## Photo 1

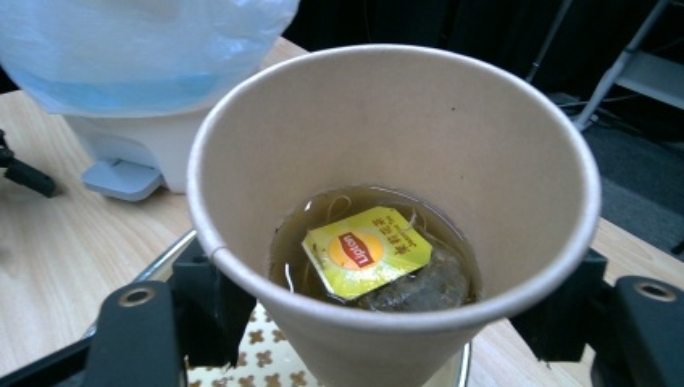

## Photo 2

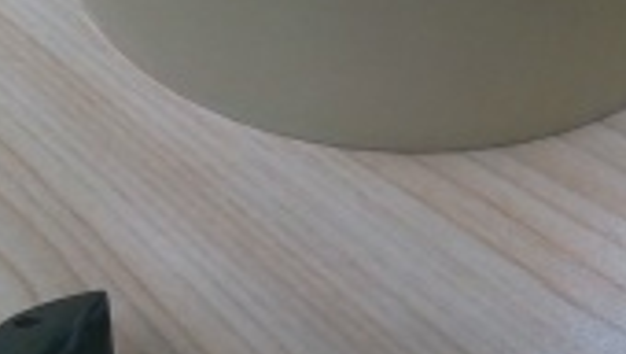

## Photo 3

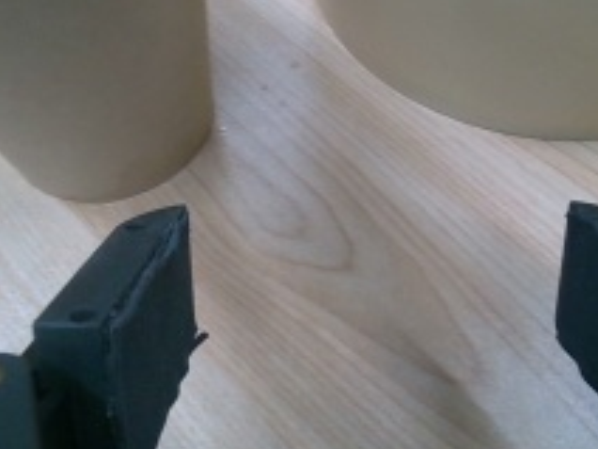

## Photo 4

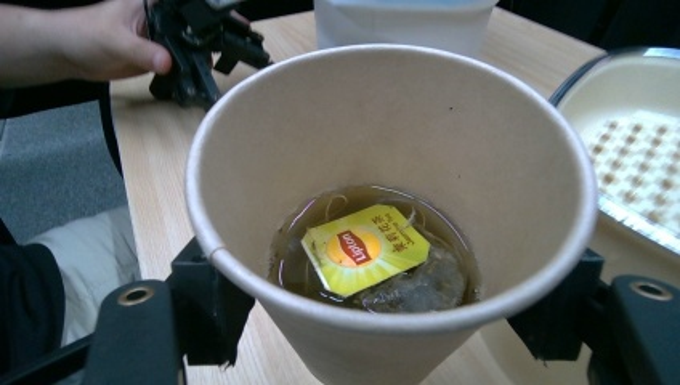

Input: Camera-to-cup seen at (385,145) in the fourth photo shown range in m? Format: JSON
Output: {"value_m": 0.117}
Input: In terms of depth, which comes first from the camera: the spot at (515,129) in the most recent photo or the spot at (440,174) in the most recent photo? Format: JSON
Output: {"value": "spot at (515,129) in the most recent photo"}
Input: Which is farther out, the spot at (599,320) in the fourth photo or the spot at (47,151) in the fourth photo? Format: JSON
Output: {"value": "spot at (47,151) in the fourth photo"}
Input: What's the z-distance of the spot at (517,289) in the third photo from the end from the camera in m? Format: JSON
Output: {"value_m": 0.113}
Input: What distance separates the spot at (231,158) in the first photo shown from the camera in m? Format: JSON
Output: {"value_m": 0.081}
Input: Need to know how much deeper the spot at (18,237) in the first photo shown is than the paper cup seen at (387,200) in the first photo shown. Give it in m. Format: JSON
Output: {"value_m": 0.183}
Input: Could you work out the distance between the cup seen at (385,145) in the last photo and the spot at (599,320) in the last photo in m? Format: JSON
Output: {"value_m": 0.073}
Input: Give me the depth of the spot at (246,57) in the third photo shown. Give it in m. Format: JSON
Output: {"value_m": 0.173}
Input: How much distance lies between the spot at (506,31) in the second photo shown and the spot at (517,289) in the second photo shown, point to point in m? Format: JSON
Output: {"value_m": 0.036}
